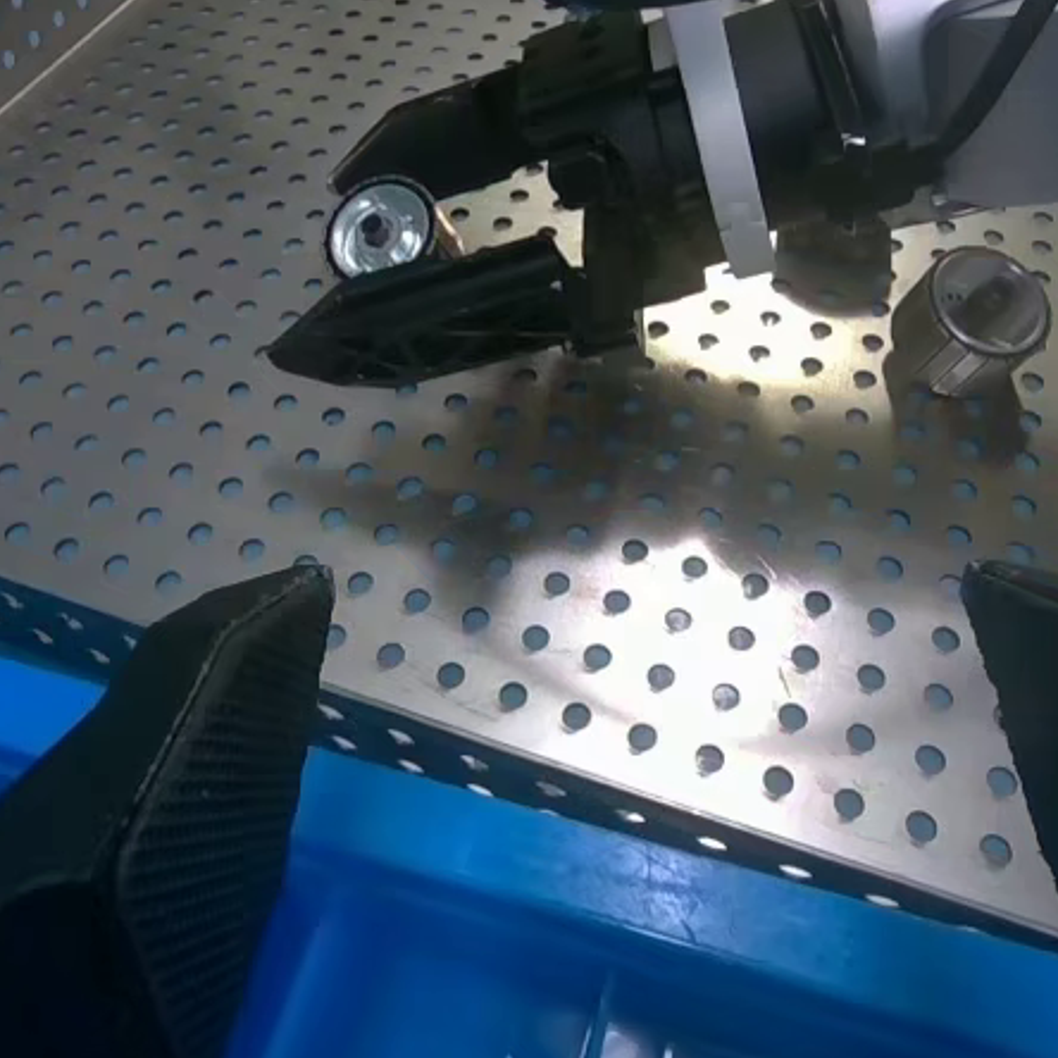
Query: Estimate the unmarked metal roller located at 973,318's real width, not how big it looks in the image. I need it in centimetres.
Result: 4.1 centimetres
